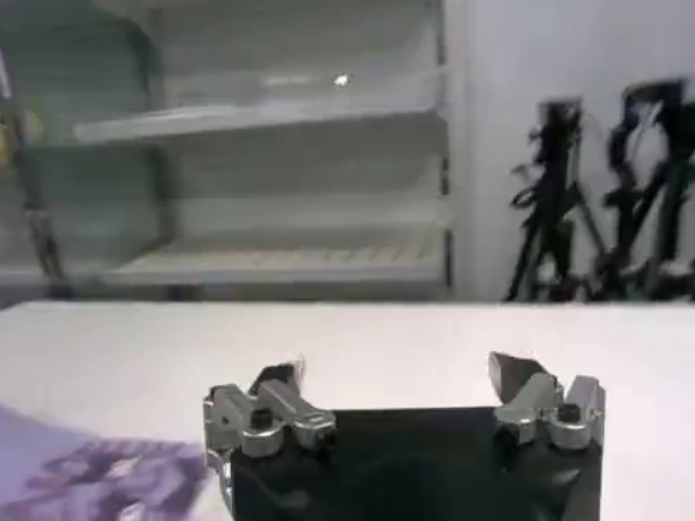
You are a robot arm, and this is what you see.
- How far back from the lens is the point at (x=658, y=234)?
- approximately 100.5 cm
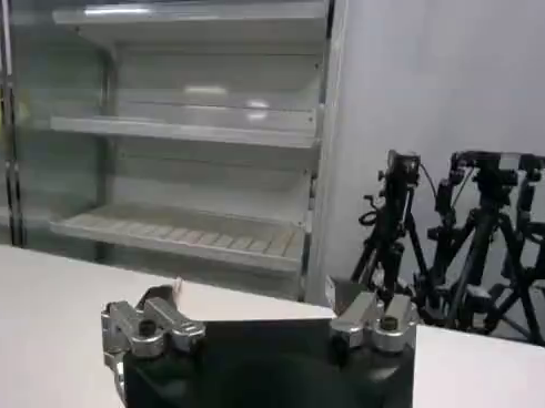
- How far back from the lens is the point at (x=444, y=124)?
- approximately 148.9 cm
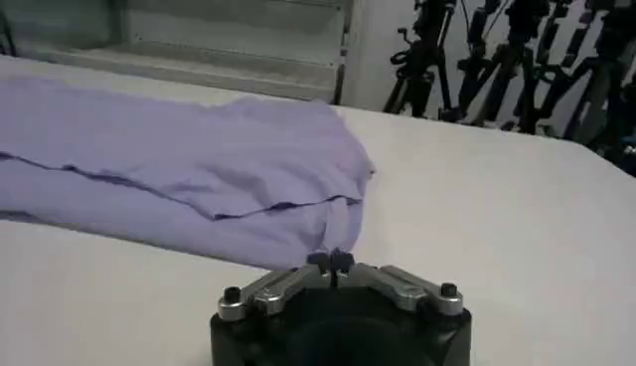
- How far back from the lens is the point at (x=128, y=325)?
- approximately 17.7 cm
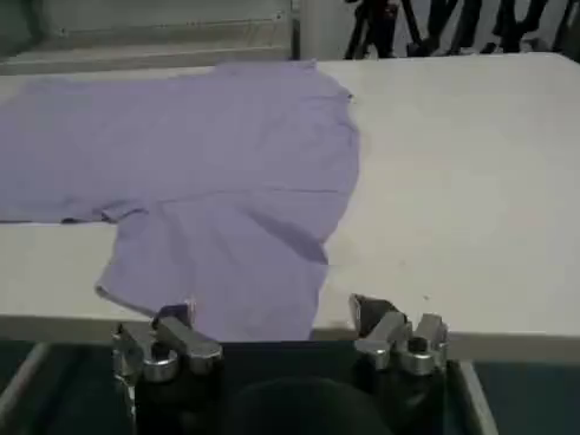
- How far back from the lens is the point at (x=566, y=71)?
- approximately 61.4 cm
